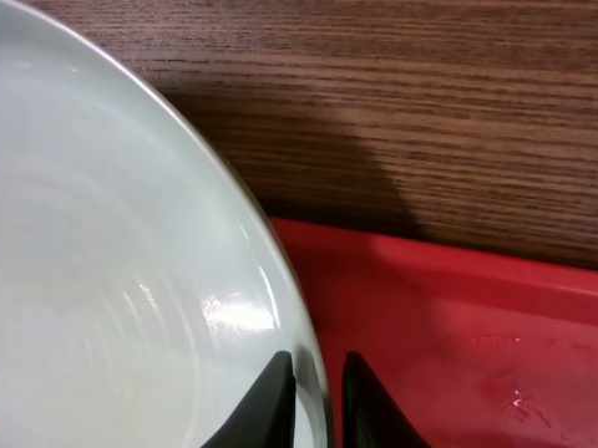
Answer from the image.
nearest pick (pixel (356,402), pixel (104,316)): Pixel (356,402).
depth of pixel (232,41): 11.2 centimeters.
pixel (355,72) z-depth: 10.3 centimeters.
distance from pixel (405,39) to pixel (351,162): 3.3 centimeters.
